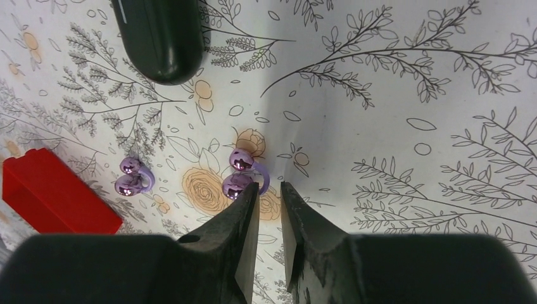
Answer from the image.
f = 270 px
Q1. can u tell if the glossy purple clip-shaped earbud at <129, 187> is left or right of gripper
A1. left

Q2. can u tell if the red rectangular block is left or right of gripper
A2. left

Q3. How far forward must the end effector still travel before its fingertips draw level with the red rectangular block? I need it in cm.
A3. about 3.5 centimetres

Q4. How deep is the glossy purple clip-shaped earbud at <129, 187> relative to the fingertips, in the gripper's pointing direction? I need it in cm.
A4. about 2.6 centimetres

